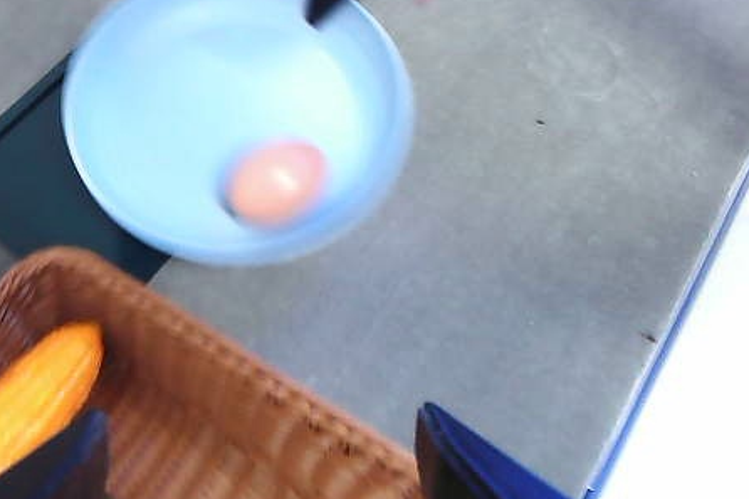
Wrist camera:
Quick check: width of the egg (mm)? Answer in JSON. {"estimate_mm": 57}
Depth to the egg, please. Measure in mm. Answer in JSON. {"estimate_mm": 440}
